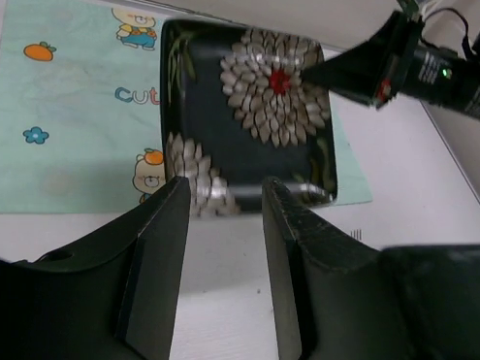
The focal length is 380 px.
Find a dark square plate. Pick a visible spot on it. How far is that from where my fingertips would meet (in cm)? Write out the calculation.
Where the fingertips would meet: pixel (223, 182), depth ≈ 14.9 cm
Dark square plate: pixel (240, 120), depth ≈ 38.2 cm
Ahead = object depth - fingertip depth = 38.2 - 14.9 = 23.3 cm
Right of the fingertips ≈ 0.8 cm
Down from the fingertips ≈ -3.7 cm
Total distance = sqrt(ahead^2 + right^2 + down^2) = sqrt(23.3^2 + 0.8^2 + (-3.7)^2) = 23.6 cm
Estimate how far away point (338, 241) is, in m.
0.082
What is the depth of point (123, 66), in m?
0.567
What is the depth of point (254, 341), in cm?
42.6
